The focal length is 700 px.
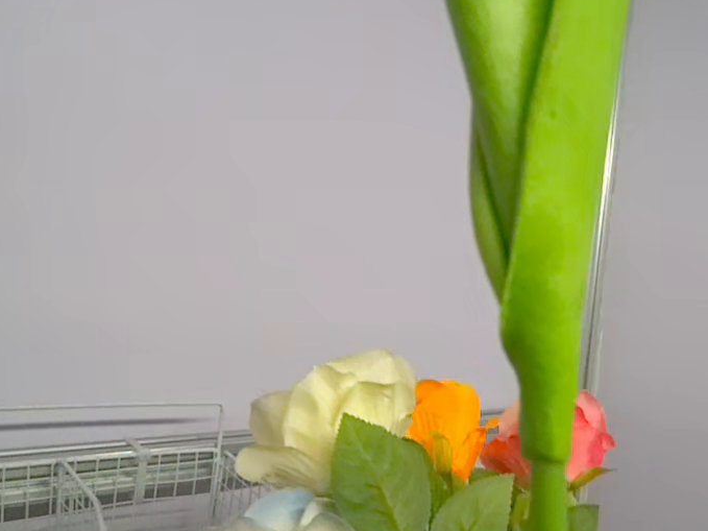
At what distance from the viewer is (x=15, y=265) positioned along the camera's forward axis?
54.0cm

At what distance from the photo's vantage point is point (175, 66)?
1.967 ft

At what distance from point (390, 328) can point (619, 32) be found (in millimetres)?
625

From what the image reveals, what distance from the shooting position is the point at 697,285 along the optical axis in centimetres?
71.3

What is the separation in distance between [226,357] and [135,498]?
0.392 feet

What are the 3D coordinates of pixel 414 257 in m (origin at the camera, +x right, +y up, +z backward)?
(0.065, 0.006, -0.717)

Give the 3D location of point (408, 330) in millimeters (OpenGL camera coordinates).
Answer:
(58, -61, -709)

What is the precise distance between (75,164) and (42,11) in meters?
0.090

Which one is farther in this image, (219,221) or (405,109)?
(405,109)

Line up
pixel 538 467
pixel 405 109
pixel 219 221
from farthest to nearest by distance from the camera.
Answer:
pixel 405 109 → pixel 219 221 → pixel 538 467

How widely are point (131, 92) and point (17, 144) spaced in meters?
0.082

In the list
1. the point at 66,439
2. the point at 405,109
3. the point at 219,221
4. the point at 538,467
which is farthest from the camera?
the point at 405,109

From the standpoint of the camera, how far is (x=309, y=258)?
0.654m

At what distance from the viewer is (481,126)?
3.23 inches

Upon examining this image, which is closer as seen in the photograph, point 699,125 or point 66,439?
point 66,439

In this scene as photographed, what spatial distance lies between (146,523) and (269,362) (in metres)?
0.149

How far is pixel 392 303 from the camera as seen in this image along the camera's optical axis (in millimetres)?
701

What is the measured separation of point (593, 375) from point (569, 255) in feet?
2.643

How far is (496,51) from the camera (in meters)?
0.078

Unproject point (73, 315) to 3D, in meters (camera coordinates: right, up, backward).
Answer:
(-0.185, -0.037, -0.556)

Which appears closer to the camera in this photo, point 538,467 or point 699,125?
point 538,467

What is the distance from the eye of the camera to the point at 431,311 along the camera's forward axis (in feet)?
2.385

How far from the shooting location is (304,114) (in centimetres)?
65.7
